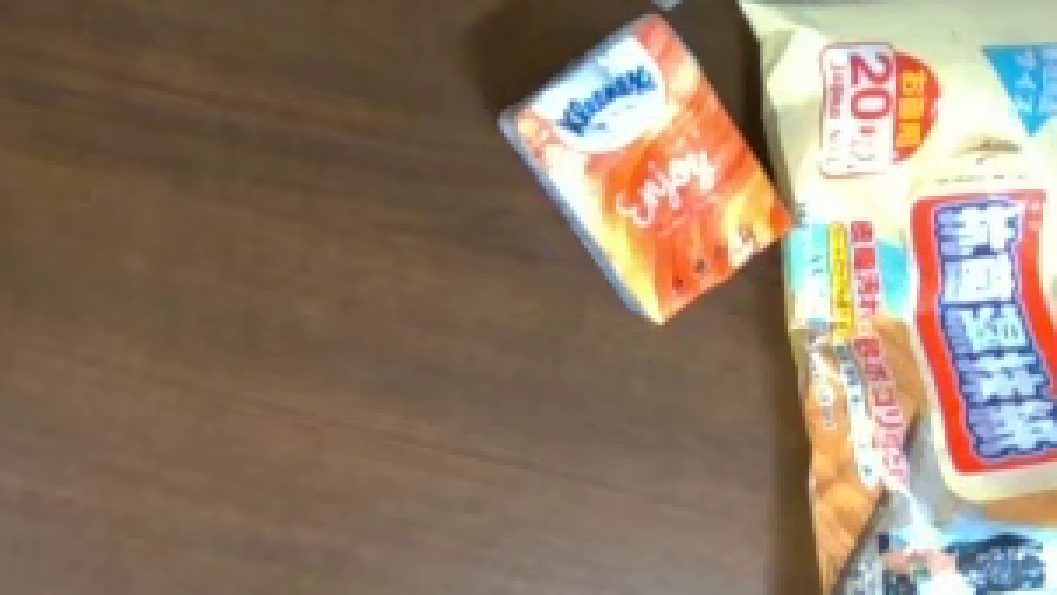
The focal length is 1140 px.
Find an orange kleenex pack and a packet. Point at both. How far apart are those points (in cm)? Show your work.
Orange kleenex pack: pixel (631, 148), depth: about 32.0 cm
Packet: pixel (974, 92), depth: about 32.5 cm
Gap across the image: about 10.1 cm
Depth gap = 32.5 - 32.0 = 0.5 cm
Total distance = sqrt(gap across the image^2 + depth gap^2) = sqrt(10.1^2 + 0.5^2) = 10.1 cm
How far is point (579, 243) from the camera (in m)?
0.348
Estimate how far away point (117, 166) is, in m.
0.332
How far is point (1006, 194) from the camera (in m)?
0.334
